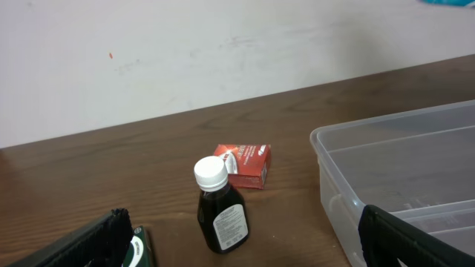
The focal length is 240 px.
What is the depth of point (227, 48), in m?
0.543
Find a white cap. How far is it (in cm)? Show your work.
Location: (210, 167)
Edges: (205, 157), (216, 190)
Size in the image = √((216 − 205)² + (190 − 157)²) = 35 px
True size ≈ 3.3 cm
Depth = focal length × true size ÷ size in the image = 240 × 3.3 ÷ 35 = 22.6 cm
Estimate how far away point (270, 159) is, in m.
0.393
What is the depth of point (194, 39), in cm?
52.5
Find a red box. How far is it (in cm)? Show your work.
Location: (246, 158)
Edges: (242, 144), (242, 187)
Size in the image = 187 − 144 = 43 px
True size ≈ 6.6 cm
Depth = focal length × true size ÷ size in the image = 240 × 6.6 ÷ 43 = 36.8 cm
